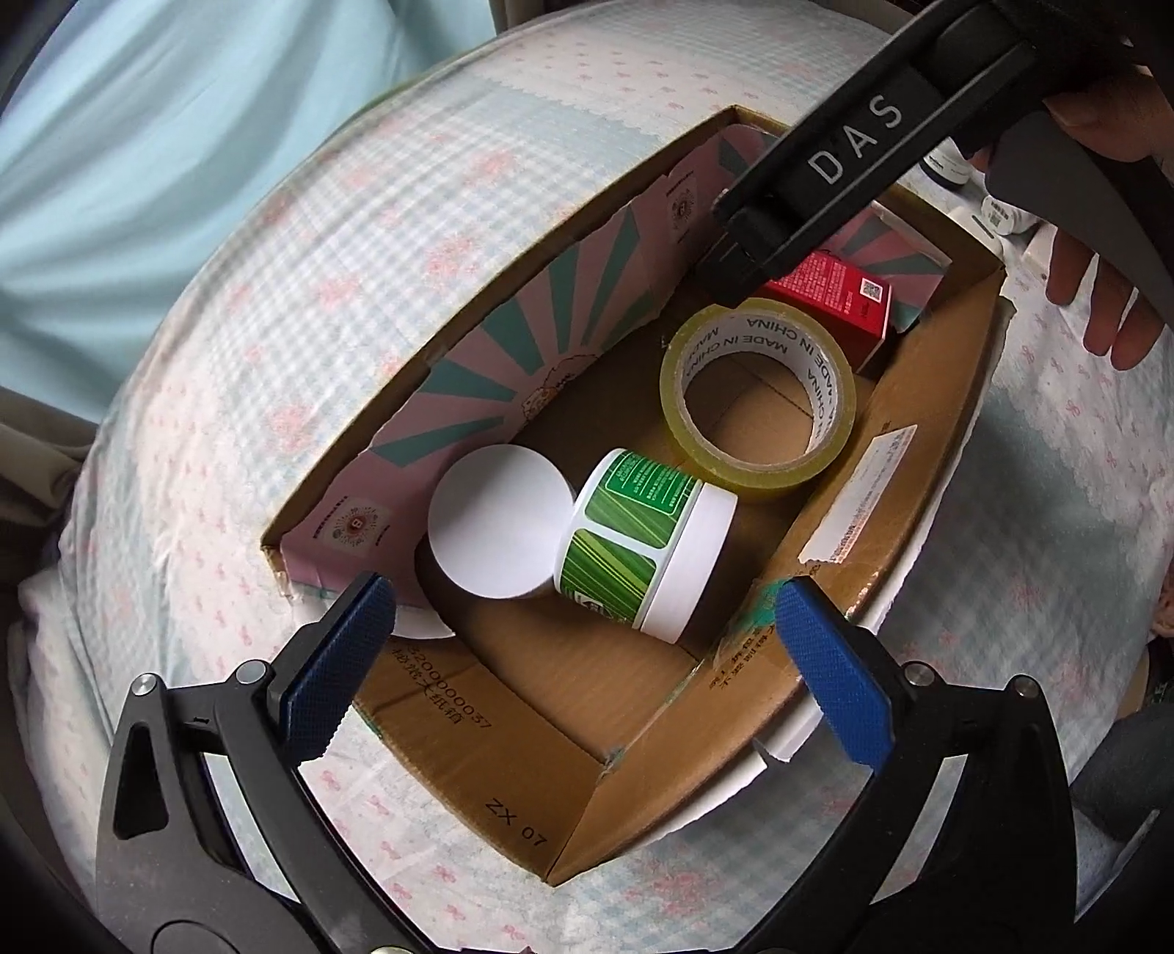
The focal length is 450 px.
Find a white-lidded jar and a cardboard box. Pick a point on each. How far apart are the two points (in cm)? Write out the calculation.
White-lidded jar: pixel (646, 534), depth ≈ 16.4 cm
Cardboard box: pixel (556, 726), depth ≈ 20.3 cm
Offset in the image plane ≈ 11.7 cm
Depth offset = 20.3 - 16.4 = 3.9 cm
Straight-line distance = √(offset in the image plane² + depth offset²) = √(11.7² + 3.9²) = 12.3 cm
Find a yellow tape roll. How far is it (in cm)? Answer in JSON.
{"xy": [764, 326], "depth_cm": 21.4}
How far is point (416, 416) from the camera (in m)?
0.173
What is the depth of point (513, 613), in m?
0.224
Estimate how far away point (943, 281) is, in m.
0.175
